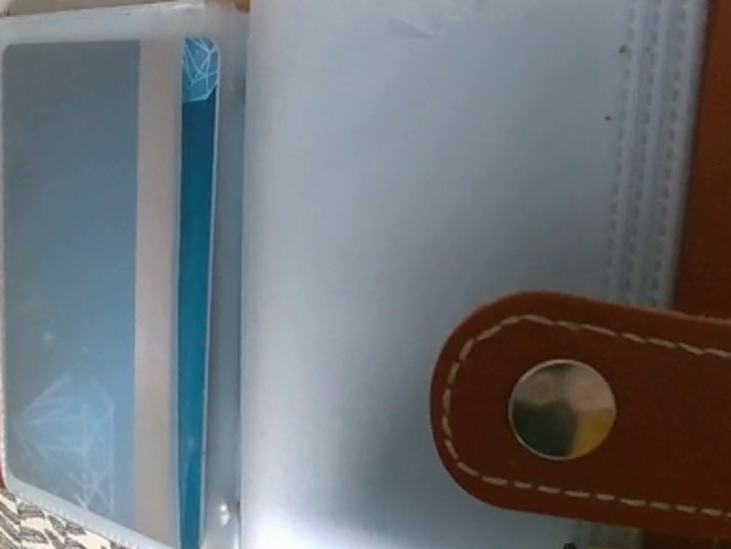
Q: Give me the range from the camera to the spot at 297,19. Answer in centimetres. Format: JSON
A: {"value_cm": 9.9}
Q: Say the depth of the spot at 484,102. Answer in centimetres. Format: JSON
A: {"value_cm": 8.9}
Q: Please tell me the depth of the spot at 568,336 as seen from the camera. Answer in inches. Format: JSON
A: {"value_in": 3.1}
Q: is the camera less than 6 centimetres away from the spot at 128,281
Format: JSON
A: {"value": false}
